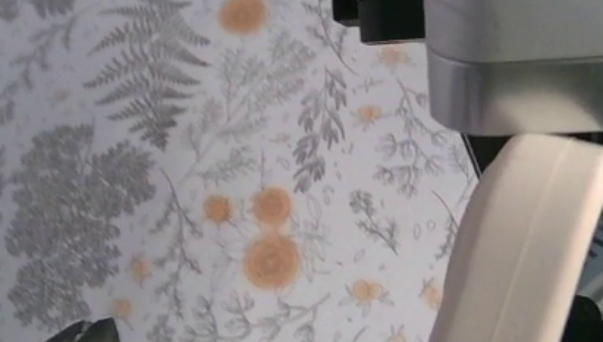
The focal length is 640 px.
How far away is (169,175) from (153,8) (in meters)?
0.157

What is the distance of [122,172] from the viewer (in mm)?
483

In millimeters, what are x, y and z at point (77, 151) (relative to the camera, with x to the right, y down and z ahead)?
(-169, -15, 491)

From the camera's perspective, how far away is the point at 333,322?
43.4cm

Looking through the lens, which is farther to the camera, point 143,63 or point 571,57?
point 143,63

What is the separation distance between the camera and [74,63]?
523 mm

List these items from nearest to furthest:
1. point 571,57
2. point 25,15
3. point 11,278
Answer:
point 571,57
point 11,278
point 25,15

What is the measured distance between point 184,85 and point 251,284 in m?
0.170

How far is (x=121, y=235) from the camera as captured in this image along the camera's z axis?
1.523ft

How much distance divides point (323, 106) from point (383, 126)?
0.050 metres

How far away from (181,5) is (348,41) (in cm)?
14.7

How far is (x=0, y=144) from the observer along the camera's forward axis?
0.496m

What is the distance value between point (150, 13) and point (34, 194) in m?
0.175

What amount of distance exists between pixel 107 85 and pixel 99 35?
5.1 cm

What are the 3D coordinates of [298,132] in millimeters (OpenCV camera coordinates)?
(-2, -30, 491)

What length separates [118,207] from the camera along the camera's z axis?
472 millimetres

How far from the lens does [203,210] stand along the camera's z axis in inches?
18.47

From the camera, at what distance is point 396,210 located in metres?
0.463

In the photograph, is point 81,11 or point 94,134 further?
point 81,11

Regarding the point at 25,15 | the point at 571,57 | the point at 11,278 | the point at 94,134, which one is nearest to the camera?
the point at 571,57

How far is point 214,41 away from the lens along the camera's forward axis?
20.76 inches

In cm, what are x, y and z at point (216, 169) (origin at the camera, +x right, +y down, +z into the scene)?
(-6.3, -0.2, 48.1)

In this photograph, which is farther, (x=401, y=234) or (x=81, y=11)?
(x=81, y=11)
